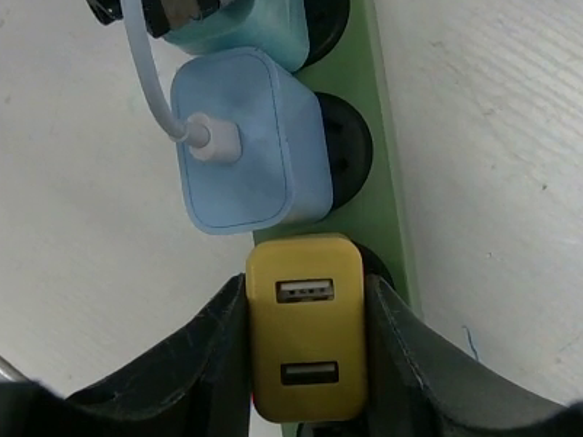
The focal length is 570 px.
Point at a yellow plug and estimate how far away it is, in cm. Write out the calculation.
Location: (306, 288)
Edges: (302, 237), (310, 420)
Size in pixels = sqrt((310 - 302)**2 + (420 - 237)**2) = 183 px
True size ~ 4.0 cm
Distance = focal length * true size / size in pixels = 570 * 4.0 / 183 = 12.5 cm
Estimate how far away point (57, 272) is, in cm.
24.9
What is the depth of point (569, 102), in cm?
19.0
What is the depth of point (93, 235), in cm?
24.2
